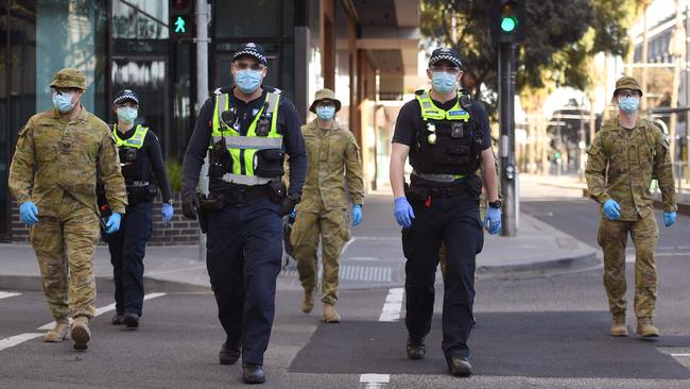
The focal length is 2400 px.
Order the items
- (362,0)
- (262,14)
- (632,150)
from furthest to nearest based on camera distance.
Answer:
(362,0)
(262,14)
(632,150)

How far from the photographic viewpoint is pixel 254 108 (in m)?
14.3

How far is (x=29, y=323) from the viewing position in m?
19.3

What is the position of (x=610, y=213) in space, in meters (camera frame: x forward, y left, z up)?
(17.48, -1.94, -0.14)

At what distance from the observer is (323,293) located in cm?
2012

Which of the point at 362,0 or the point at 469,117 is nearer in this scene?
the point at 469,117

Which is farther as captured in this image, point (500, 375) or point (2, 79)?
point (2, 79)

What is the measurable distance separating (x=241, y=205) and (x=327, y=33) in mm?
39051

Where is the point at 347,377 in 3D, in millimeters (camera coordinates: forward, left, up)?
(14102, -16, -1075)

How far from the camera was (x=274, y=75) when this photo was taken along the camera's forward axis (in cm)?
4147

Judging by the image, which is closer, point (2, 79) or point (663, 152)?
point (663, 152)

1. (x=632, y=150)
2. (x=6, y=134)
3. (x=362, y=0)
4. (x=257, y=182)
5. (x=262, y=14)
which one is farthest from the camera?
(x=362, y=0)

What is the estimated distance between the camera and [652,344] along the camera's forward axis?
1687cm

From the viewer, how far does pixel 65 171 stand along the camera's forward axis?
1662cm

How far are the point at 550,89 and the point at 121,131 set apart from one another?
5483 centimetres

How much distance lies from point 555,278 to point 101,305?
723cm

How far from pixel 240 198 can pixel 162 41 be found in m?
27.0

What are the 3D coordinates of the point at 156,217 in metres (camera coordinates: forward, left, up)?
(34.09, 2.67, -0.32)

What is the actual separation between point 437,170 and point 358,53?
200ft

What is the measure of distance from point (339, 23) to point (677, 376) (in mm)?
44965

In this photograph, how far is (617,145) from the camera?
17.7 meters

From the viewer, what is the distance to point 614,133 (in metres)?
17.8

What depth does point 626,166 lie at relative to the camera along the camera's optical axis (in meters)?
17.8
